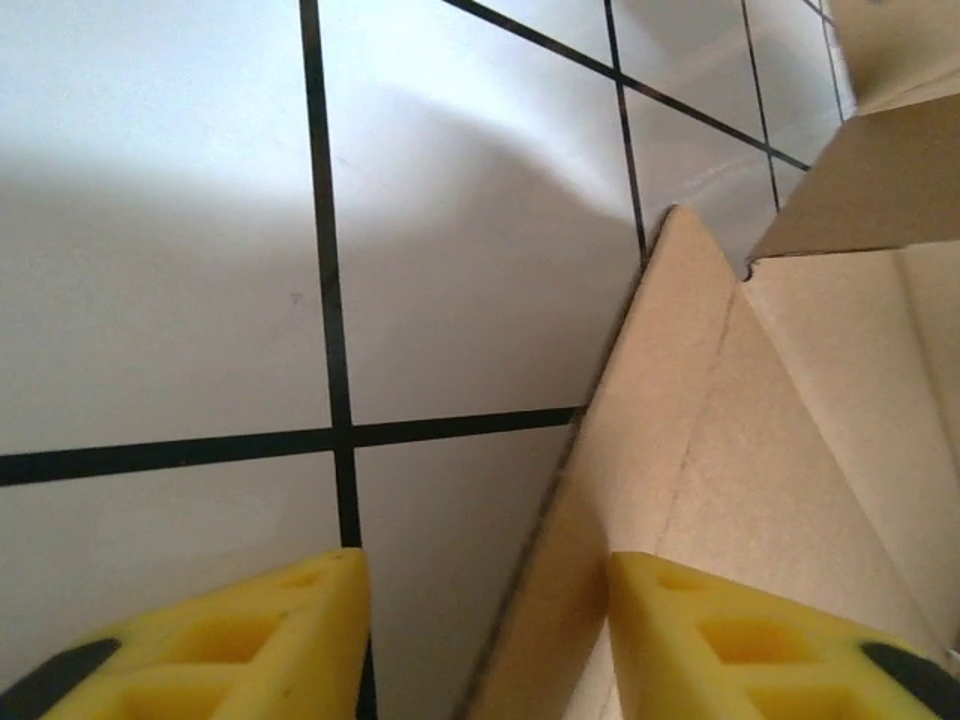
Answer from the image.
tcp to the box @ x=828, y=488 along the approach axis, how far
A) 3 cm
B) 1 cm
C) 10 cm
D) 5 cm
C)
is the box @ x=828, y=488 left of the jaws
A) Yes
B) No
B)
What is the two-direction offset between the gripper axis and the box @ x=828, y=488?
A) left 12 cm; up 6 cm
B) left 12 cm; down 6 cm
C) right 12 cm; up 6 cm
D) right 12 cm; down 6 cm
D)
